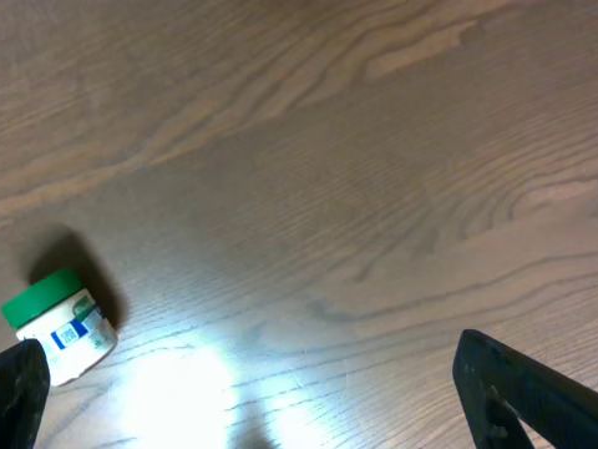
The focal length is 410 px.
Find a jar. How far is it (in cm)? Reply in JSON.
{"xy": [54, 313], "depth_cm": 32.4}
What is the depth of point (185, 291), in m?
0.39
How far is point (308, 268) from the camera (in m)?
0.40
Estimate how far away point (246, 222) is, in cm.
39.2
